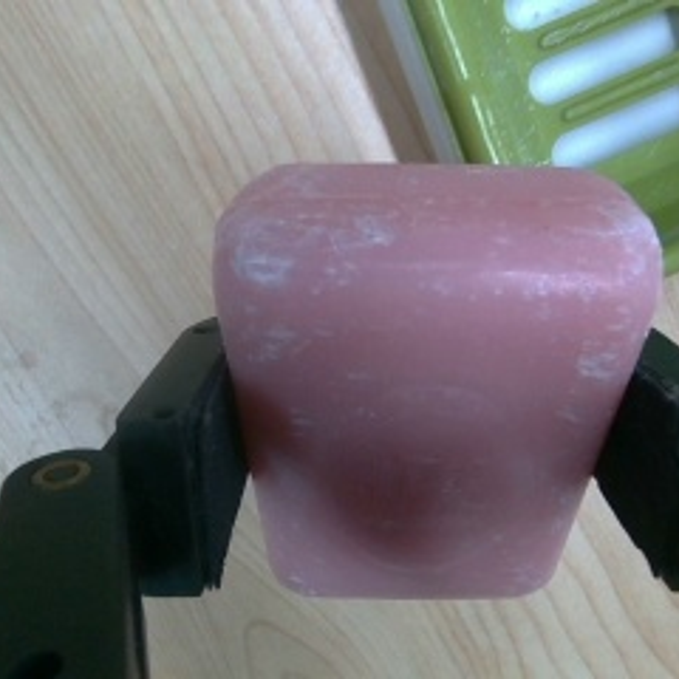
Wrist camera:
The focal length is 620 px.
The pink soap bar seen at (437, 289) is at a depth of 6.4 cm.
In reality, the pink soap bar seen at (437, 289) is 4.6 cm wide.
